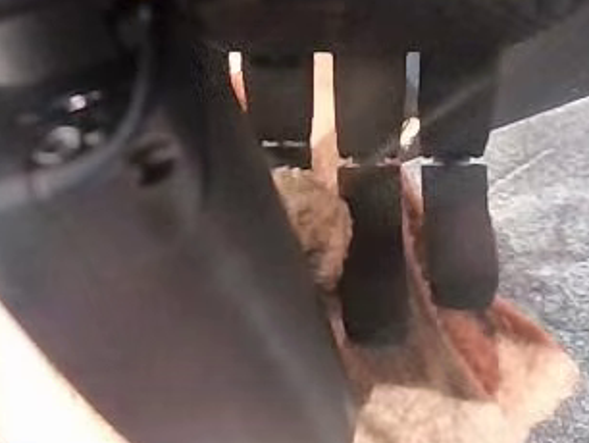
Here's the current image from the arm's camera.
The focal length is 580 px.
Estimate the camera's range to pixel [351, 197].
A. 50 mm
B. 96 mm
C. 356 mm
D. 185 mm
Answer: B
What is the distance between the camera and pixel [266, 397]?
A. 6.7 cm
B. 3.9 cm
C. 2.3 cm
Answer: A
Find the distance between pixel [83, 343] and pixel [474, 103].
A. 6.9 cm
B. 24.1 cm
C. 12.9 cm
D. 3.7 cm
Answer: A
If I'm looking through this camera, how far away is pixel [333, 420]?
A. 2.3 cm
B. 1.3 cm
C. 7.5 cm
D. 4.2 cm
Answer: C
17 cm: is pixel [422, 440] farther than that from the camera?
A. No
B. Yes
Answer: A
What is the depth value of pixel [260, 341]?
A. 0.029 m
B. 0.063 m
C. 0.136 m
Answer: B
